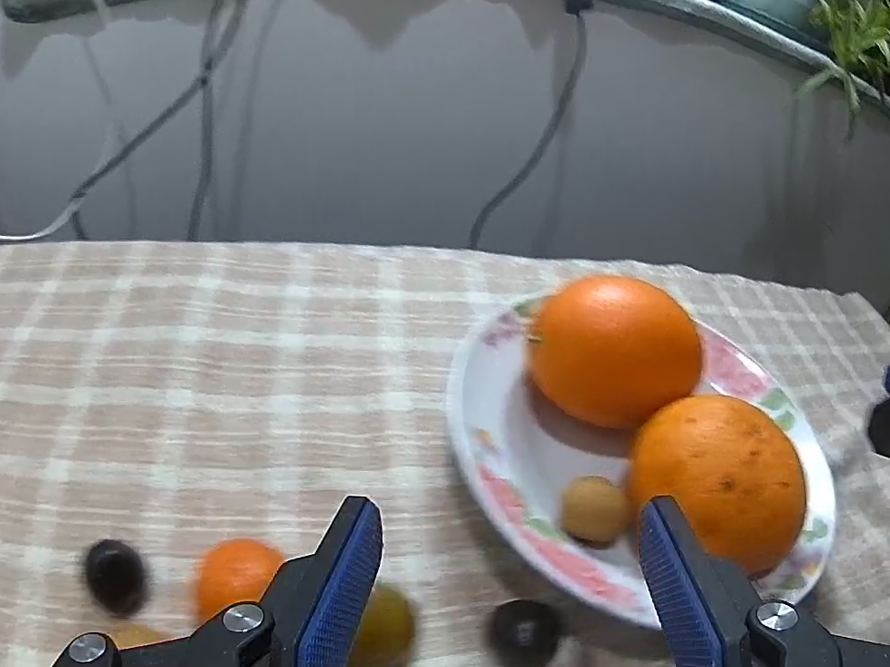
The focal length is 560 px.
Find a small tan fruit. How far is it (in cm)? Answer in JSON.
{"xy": [595, 510], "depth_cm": 19.4}
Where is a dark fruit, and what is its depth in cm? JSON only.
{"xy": [524, 635], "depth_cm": 15.9}
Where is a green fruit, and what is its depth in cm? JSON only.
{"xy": [383, 631], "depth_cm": 14.4}
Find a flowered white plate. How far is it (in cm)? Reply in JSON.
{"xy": [499, 478], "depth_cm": 19.3}
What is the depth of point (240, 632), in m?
0.070
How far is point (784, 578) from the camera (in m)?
0.186
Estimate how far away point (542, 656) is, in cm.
15.9
